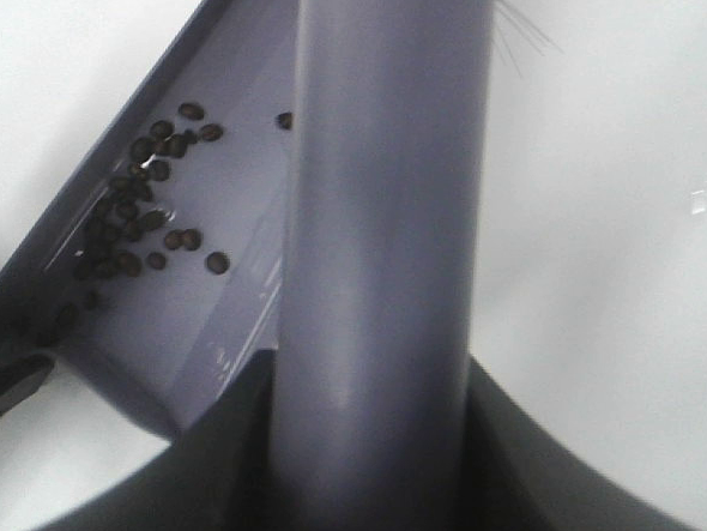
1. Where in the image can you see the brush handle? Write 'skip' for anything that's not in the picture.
(381, 210)
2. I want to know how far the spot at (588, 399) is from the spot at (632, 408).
about 1.7 centimeters
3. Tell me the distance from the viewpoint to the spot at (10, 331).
about 27.5 centimeters
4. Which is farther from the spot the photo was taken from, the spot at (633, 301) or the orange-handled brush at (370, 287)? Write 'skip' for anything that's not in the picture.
skip
